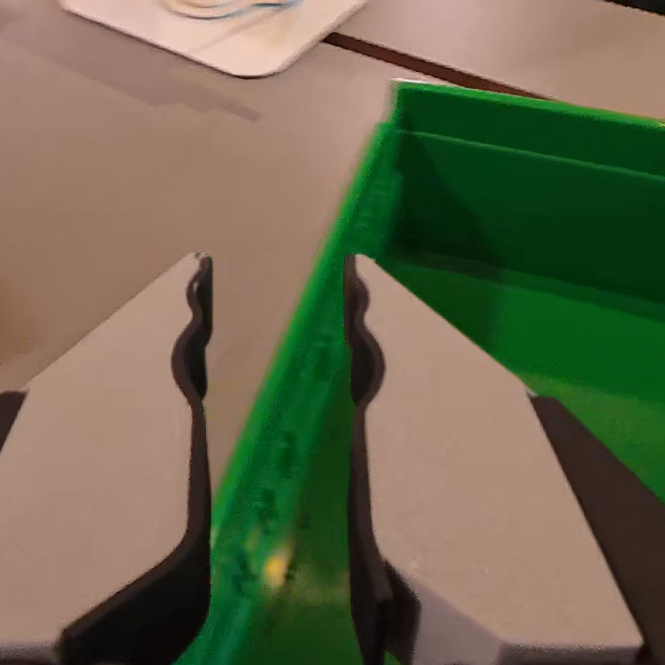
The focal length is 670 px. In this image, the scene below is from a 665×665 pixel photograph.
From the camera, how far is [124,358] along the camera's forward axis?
9.9 centimetres

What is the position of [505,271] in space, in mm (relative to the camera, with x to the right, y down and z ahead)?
(97, -36, 390)

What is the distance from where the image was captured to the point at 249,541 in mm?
227

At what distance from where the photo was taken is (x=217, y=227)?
0.409 metres

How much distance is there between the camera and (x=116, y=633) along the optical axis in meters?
0.065

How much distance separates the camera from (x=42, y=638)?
61 millimetres

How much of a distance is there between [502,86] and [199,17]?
25.1 cm

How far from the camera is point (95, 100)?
0.483 meters

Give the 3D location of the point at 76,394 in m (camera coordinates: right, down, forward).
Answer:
(-0.036, 0.009, 0.091)

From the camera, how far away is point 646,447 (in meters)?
0.328

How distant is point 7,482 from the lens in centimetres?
7.7

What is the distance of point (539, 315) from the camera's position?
0.373 meters

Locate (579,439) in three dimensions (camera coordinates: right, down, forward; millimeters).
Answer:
(32, 14, 90)
